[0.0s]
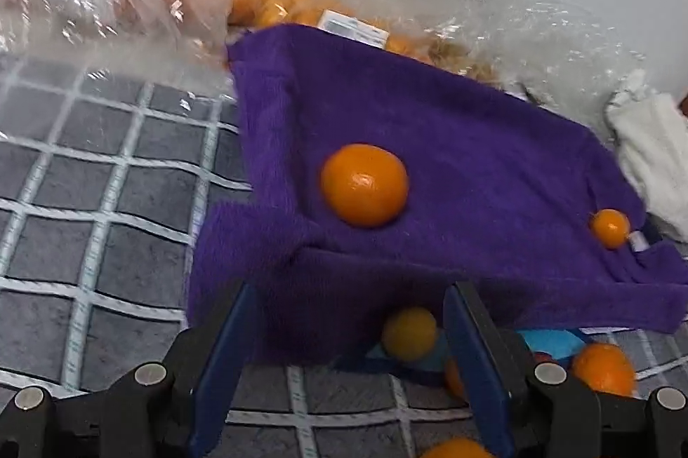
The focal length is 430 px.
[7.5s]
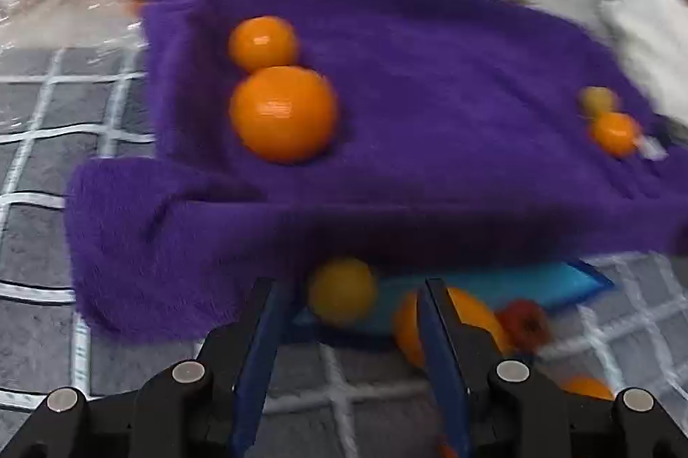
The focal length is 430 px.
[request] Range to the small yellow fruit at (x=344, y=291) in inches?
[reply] 5.4
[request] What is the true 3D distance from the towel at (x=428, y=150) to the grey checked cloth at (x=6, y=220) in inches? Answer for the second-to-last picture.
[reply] 10.3
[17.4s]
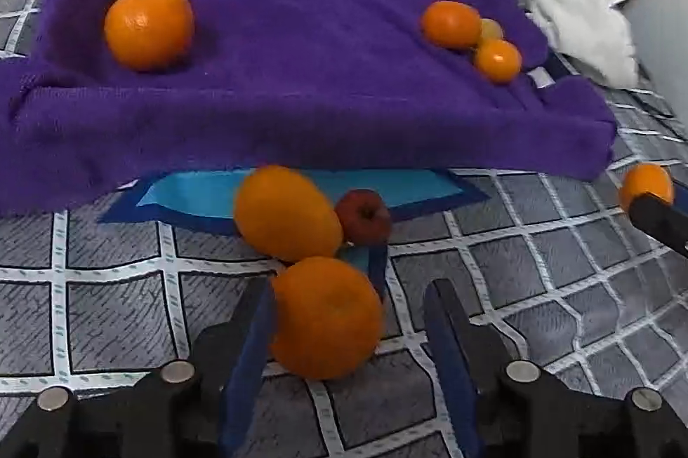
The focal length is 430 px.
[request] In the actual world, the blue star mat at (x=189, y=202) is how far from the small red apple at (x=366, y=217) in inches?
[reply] 2.7
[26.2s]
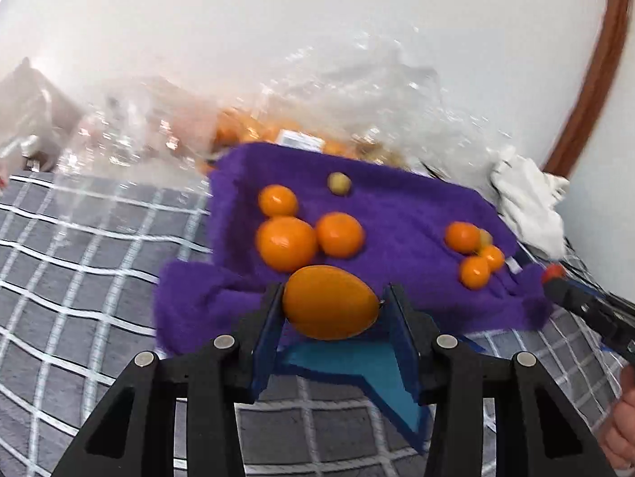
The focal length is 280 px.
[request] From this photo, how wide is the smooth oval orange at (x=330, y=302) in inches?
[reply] 1.6
